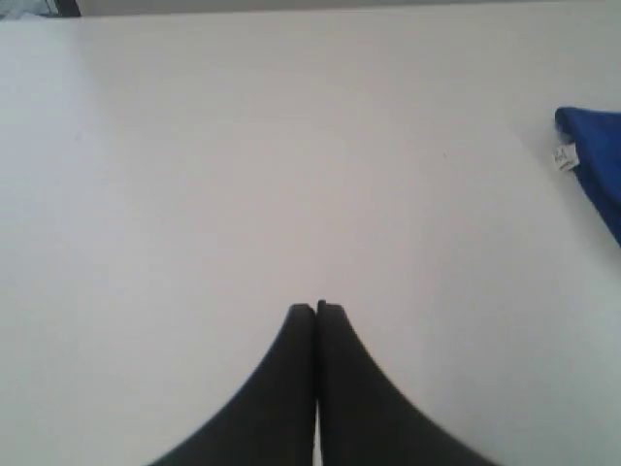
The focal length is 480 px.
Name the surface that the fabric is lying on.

A white table.

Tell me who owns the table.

Can't tell from the photo.

How far away does the blue towel @ 601,165 sit from the point where this was shot?

Looks like 40.1 cm.

Taking the spot at 187,264 as the reference, how far behind it is the spot at 496,81 in depth?

Looks like 17.3 cm.

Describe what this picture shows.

A mostly empty white table with a piece of dark blue fabric at the right edge and dark gripper fingers at the bottom.

depth from camera for the spot at 522,282

Roughly 34.3 cm.

what depth is the spot at 354,291 at

It's 34.2 cm away.

